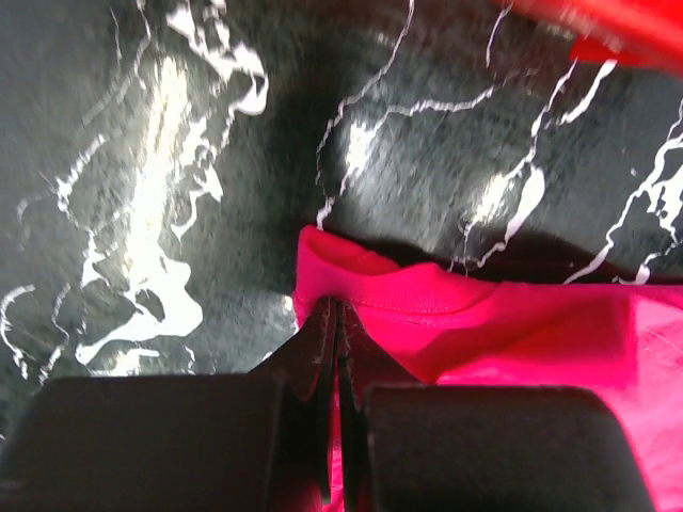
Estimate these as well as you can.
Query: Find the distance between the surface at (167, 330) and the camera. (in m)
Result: About 0.148 m.
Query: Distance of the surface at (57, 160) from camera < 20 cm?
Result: Yes.
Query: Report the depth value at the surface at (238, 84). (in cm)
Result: About 11.5 cm.
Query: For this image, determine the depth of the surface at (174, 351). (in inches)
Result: About 6.0 in.
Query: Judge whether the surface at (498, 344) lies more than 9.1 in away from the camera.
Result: No.
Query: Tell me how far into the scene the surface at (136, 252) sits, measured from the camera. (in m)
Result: About 0.133 m.
